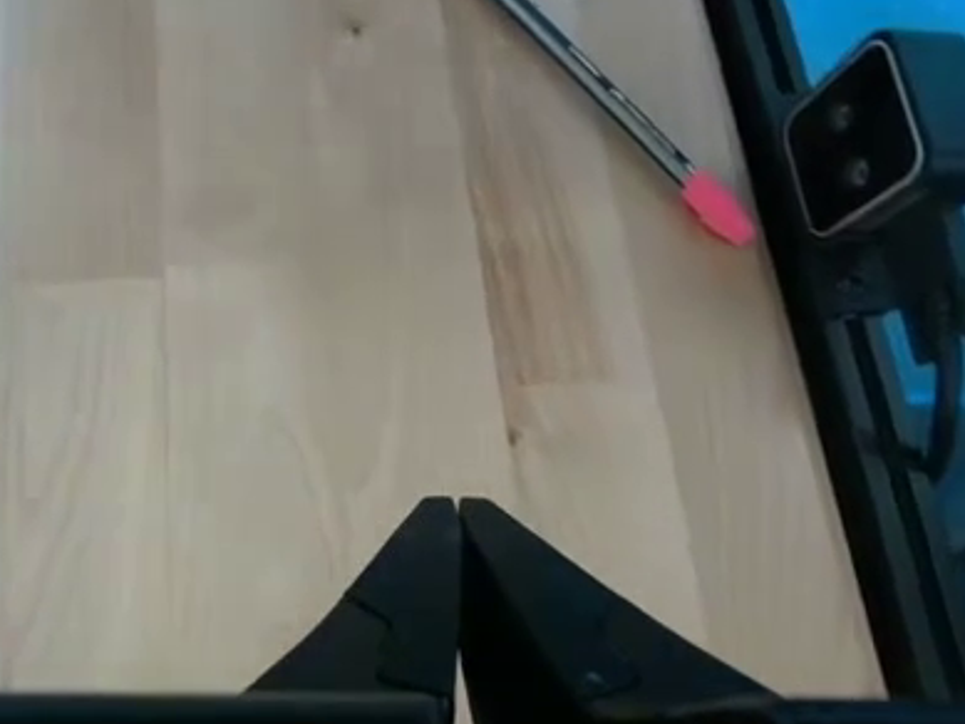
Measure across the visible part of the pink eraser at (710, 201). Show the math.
Physical size ≈ 2.9 cm
Edge pixels: (688, 179), (751, 242)
Size in the image = √((751 - 688)² + (242 - 179)²) = 89 px
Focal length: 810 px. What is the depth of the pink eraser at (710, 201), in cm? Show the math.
Depth = focal length × physical size / size in the image = 810 × 2.9 / 89 = 26.4 cm
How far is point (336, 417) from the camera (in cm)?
22.6
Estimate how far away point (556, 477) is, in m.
0.227
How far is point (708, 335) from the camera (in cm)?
24.5
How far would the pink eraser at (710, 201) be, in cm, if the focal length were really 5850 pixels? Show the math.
Depth = focal length × physical size / size in the image = 5850 × 2.9 / 89 = 190.6 cm
